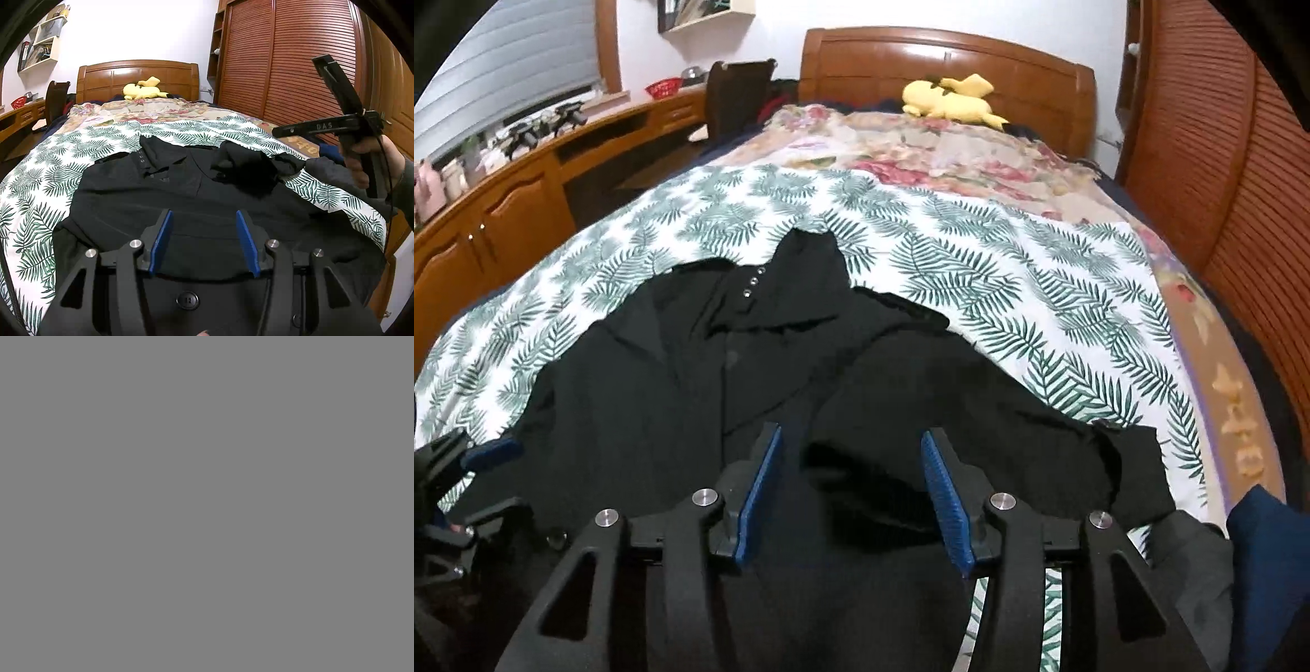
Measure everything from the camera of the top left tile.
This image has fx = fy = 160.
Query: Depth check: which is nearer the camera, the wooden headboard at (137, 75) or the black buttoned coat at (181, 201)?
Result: black buttoned coat
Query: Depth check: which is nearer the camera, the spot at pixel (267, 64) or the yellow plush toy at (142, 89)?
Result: spot at pixel (267, 64)
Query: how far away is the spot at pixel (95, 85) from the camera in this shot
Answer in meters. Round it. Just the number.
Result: 1.19
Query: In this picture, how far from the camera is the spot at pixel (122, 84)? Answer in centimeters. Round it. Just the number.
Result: 132
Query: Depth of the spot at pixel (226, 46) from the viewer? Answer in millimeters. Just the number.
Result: 1296
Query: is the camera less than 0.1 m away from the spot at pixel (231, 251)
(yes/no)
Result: no
